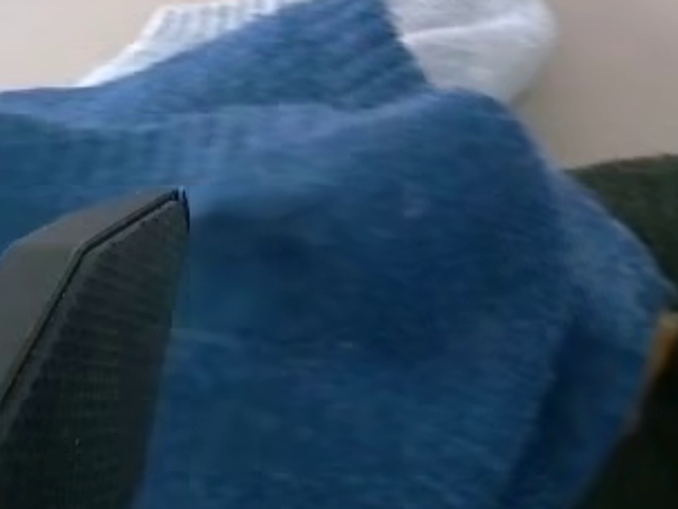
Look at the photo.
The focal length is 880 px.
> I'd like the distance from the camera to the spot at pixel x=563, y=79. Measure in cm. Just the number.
16.4
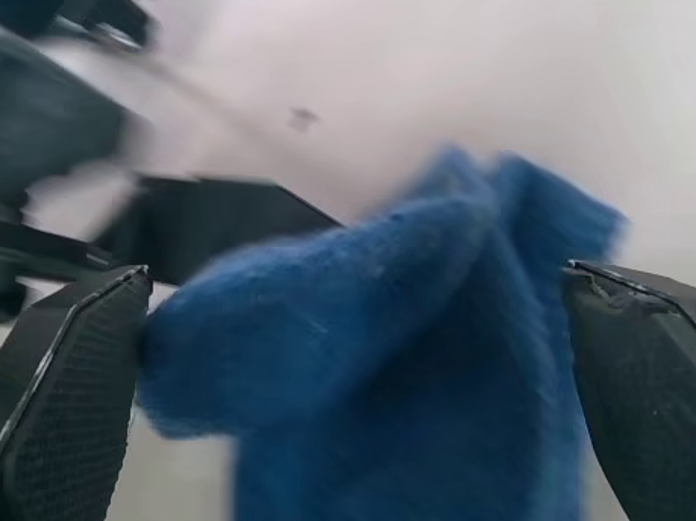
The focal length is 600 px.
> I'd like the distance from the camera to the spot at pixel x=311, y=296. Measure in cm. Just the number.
9.7
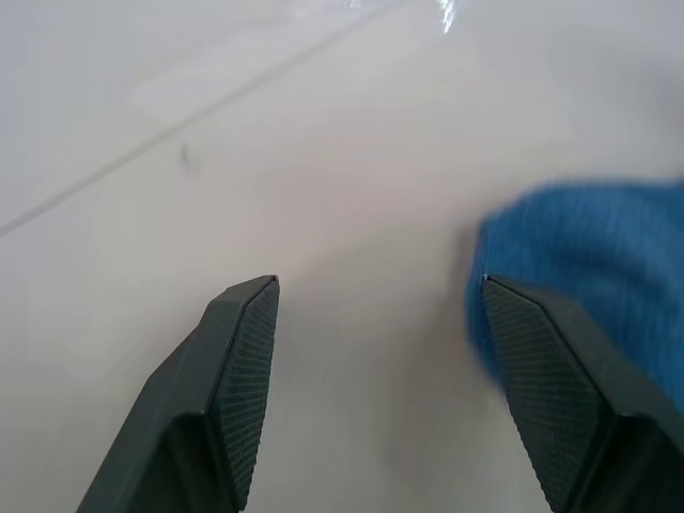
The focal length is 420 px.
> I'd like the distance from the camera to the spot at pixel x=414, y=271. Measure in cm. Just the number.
11.2
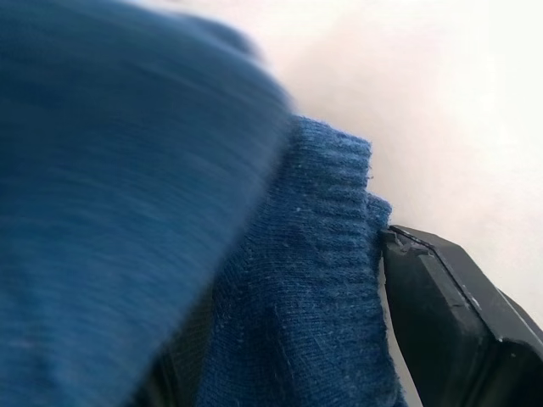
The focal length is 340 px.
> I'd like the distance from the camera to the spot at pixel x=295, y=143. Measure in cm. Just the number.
9.4
